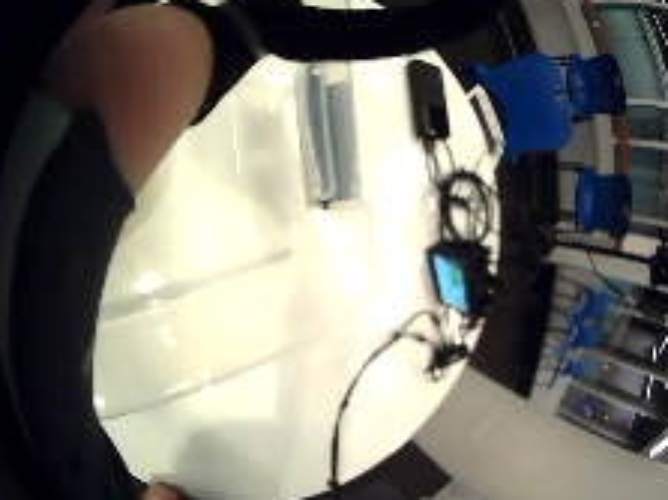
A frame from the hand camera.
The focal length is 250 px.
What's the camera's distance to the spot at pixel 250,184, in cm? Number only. 26.4
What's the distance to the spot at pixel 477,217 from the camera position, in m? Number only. 0.437
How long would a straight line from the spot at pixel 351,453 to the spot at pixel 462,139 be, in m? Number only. 0.689
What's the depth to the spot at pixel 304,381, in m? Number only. 0.337
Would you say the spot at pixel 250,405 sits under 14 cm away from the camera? No
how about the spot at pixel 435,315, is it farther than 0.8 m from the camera No
